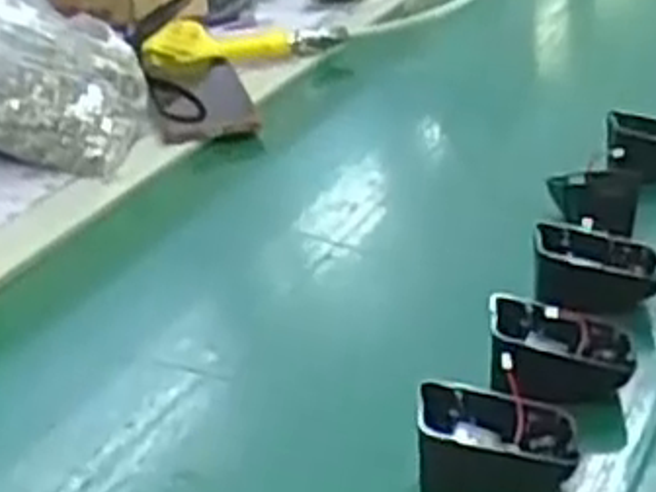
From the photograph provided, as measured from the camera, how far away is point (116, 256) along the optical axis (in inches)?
32.94

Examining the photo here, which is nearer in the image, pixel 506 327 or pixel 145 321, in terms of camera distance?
pixel 506 327

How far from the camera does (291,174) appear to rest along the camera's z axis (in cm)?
98.4

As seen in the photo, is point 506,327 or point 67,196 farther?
point 67,196

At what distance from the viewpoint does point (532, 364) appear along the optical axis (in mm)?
581

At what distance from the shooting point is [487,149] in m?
1.110

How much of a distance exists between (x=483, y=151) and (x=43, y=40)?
40.0cm

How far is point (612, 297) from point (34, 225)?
0.390m

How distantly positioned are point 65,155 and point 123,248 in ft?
0.338

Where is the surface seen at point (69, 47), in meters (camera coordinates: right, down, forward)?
(-0.199, -0.153, 0.944)

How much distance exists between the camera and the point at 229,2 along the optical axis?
4.011 feet

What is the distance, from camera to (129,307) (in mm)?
837

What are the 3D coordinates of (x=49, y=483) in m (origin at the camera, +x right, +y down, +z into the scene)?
(-0.129, 0.110, 0.566)

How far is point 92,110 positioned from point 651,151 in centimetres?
39.8

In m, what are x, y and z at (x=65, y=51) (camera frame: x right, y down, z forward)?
(-0.202, -0.149, 0.941)

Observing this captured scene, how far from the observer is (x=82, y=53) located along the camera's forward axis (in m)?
0.938

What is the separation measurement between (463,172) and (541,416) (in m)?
0.567

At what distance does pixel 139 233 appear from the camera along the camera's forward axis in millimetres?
872

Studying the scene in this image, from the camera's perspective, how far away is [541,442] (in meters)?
0.540

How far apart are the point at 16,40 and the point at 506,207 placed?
0.449 m
